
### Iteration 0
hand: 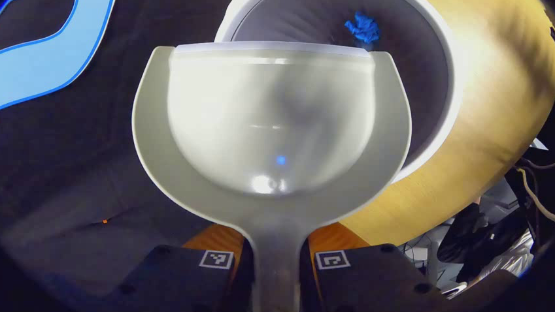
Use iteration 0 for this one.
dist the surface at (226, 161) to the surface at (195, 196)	0.03 meters.

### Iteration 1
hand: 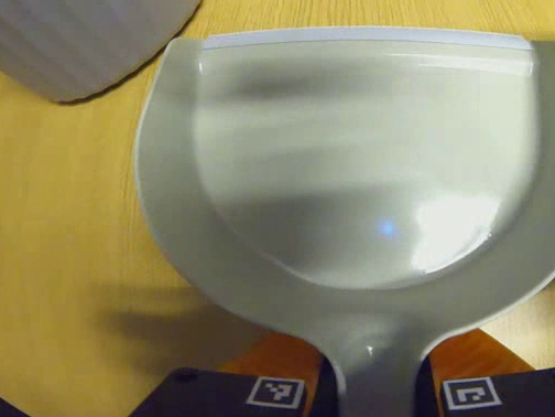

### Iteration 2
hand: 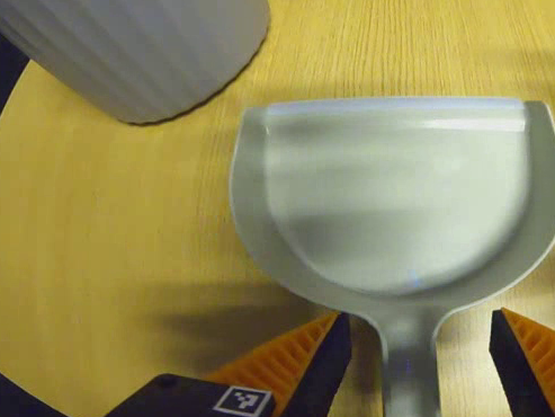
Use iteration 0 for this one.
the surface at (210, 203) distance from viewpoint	0.12 meters.
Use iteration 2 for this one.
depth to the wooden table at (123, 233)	0.23 meters.
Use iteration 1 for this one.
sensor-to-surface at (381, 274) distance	0.13 meters.
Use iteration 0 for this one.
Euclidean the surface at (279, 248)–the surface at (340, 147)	0.08 meters.
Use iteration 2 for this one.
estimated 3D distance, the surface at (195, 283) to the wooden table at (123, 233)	0.07 meters.
